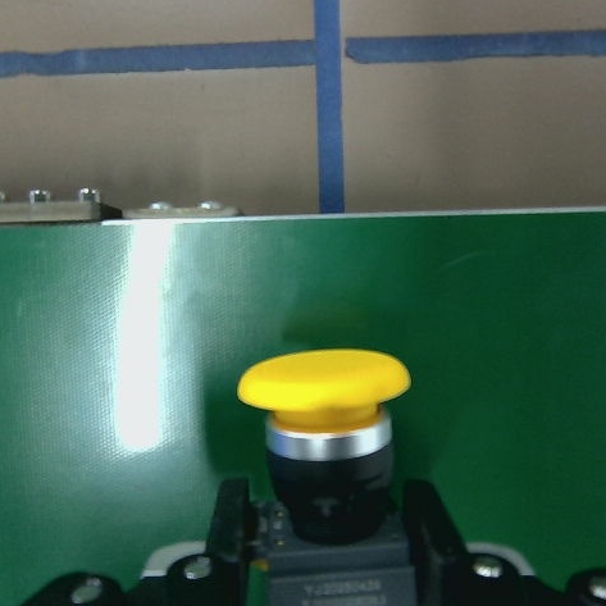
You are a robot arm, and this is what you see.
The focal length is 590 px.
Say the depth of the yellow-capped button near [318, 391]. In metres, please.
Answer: 0.140m
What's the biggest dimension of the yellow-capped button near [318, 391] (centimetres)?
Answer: 4.2cm
